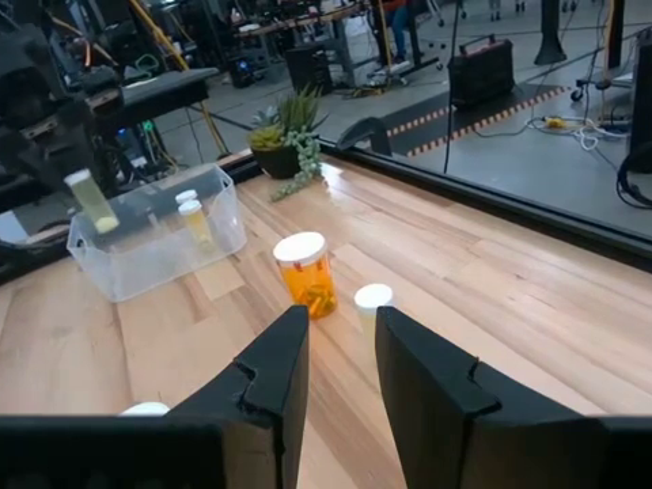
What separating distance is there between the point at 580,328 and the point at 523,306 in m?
0.043

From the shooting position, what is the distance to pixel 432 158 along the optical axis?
2753 mm

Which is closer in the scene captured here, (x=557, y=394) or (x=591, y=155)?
(x=557, y=394)

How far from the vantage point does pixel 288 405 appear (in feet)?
0.215

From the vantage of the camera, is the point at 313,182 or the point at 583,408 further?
the point at 313,182

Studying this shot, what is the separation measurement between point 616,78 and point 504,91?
2.974 feet

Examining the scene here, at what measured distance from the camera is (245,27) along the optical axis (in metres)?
4.199

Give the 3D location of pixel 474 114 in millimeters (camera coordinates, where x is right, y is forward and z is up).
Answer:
(1125, 3386, 983)

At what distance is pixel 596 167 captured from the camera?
7.478 feet

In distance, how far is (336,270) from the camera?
1.500ft

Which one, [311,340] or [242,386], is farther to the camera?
[311,340]

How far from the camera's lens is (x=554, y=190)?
2190 millimetres

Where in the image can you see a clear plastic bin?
(156, 230)

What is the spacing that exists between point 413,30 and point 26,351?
177.94 inches

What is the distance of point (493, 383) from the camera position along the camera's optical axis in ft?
0.222

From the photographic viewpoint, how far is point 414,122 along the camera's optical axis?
3.400 metres

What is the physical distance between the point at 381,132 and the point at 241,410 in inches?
29.04

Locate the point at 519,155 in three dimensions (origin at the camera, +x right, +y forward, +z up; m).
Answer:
(1.135, 2.633, 0.523)
